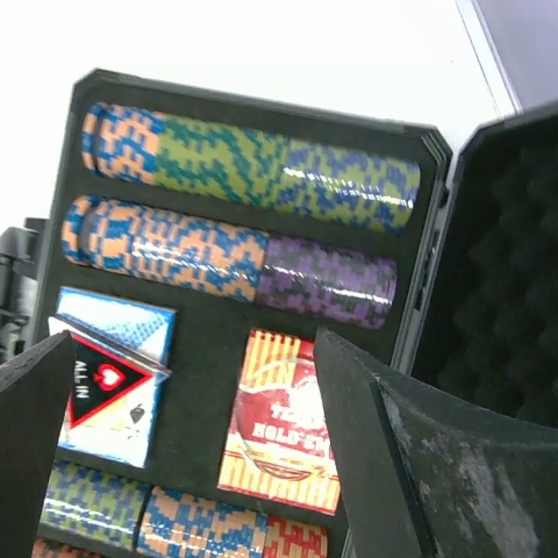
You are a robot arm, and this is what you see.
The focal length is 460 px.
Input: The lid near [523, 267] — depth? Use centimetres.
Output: 20.2
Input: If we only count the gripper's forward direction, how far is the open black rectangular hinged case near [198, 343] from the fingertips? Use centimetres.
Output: 5.7
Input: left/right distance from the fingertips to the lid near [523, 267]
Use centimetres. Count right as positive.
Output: 14.6
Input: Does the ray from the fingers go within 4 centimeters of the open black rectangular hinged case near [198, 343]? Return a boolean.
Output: False
